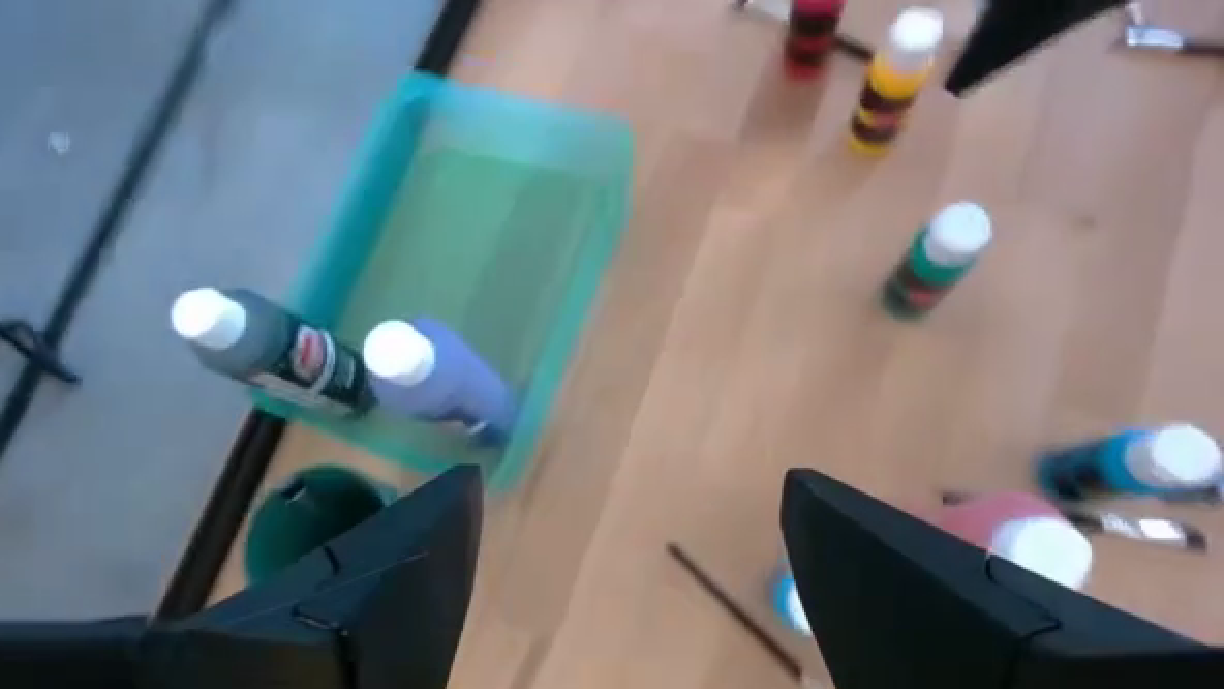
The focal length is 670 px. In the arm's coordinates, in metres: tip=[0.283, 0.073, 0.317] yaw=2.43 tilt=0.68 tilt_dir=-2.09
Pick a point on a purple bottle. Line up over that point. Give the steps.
Purple bottle: at (441, 377)
Where the gripper would land: (670, 573)
Error right in the image ≈ -0.104 m
Error up in the image ≈ 0.089 m
Image right, in the arm's axes = (cos(yaw), sin(yaw)) = (cos(2.43), sin(2.43)) = (-0.757, 0.653)
Image up, in the arm's axes = (-sin(yaw), cos(yaw)) = (-0.653, -0.757)
Move = error right × image right + error up × image up = -0.104 × (-0.757, 0.653) + 0.089 × (-0.653, -0.757) = (0.021, -0.135) m
New position = tip + move = (0.283, 0.073) + (0.021, -0.135) = (0.304, -0.062) m
Distance to move = √(0.021² + (-0.135)²) = 0.137 m
Already lined up (within 0.02 m)? 0.137 ≥ 0.02, so no
